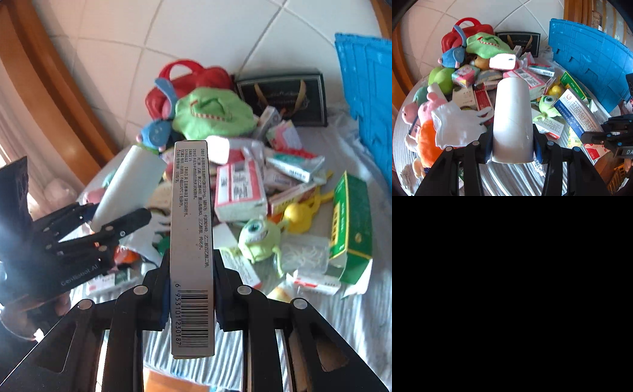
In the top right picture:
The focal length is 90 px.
| camera-to-red case located at 467,34 distance | 31.1 centimetres. |
| width (the white tube-shaped bottle located at 512,117) | 4.0 centimetres. |
